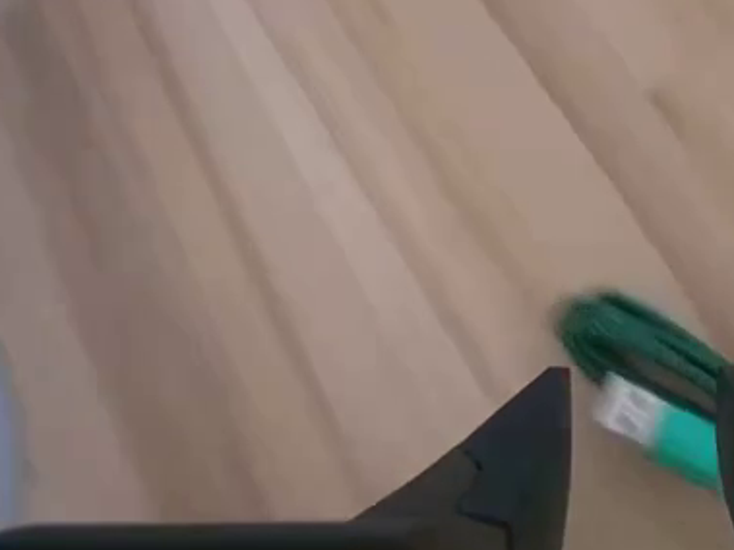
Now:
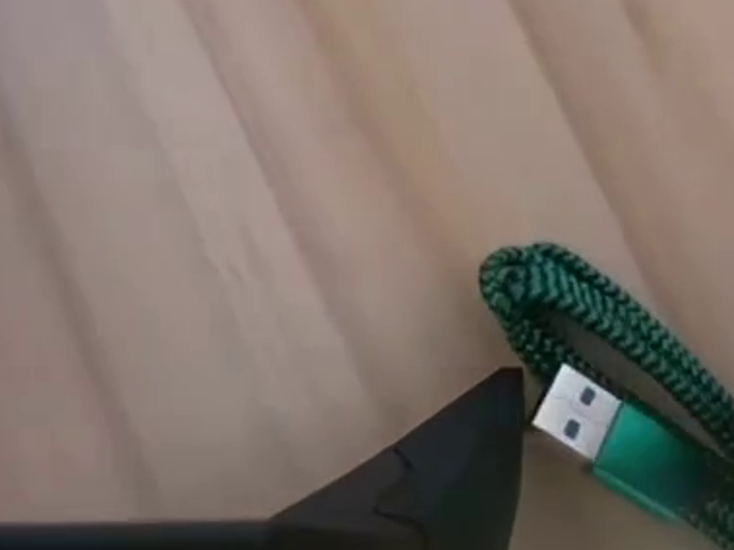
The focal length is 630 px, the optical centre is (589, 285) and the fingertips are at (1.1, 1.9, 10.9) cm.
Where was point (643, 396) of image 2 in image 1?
[685, 394]
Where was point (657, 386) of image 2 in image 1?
[694, 387]
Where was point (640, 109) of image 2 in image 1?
[671, 171]
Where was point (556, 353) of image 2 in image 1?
[610, 367]
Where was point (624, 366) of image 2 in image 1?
[667, 374]
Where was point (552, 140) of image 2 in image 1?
[603, 204]
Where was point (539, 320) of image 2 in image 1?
[602, 347]
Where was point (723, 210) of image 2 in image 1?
out of view
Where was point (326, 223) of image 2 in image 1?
[446, 284]
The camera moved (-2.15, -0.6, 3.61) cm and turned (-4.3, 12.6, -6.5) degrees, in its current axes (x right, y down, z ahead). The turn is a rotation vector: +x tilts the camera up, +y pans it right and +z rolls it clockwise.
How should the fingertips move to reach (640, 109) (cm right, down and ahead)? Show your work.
Match in image 1: (671, 171)
Lens distortion: small
Corrected for the turn = (671, 171) rotated by (4.3, -12.6, 6.5) degrees = (548, 125)
Parallax in x = 548 - 640 = -92 px
Pixels from centre = 548 - 589 = -41 px
Depth = (focal length * move right - pixels from centre * move ahead) / parallax = (630 * (-2.15) - (-41) * 3.61) / (-92) = (-1354.5 - (-148.01)) / (-92) = -1206.49 / (-92) = 13.1 cm
Right of the camera = (x - centre x) * depth / focal length = (640 - 589) * 13.1 / 630 = 1.1 cm
Down from the camera = (y - centre y) * depth / focal length = (109 - 285) * 13.1 / 630 = -3.7 cm
Offset = (right, down, depth) - fingertips = (1.1, -3.7, 13.1) - (1.1, 1.9, 10.9) = (0.0, -5.6, 2.2) cm
Between the fingers? no
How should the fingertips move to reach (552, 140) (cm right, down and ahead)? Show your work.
Match in image 1: (603, 204)
Lens distortion: small
Corrected for the turn = (603, 204) rotated by (4.3, -12.6, 6.5) degrees = (475, 148)
Parallax in x = 475 - 552 = -77 px
Pixels from centre = 475 - 589 = -114 px
Depth = (focal length * move right - pixels from centre * move ahead) / parallax = (630 * (-2.15) - (-114) * 3.61) / (-77) = (-1354.5 - (-411.54)) / (-77) = -942.96 / (-77) = 12.2 cm
Right of the camera = (x - centre x) * depth / focal length = (552 - 589) * 12.2 / 630 = -0.7 cm
Down from the camera = (y - centre y) * depth / focal length = (140 - 285) * 12.2 / 630 = -2.8 cm
Offset = (right, down, depth) - fingertips = (-0.7, -2.8, 12.2) - (1.1, 1.9, 10.9) = (-1.8, -4.7, 1.3) cm
Between the fingers? no
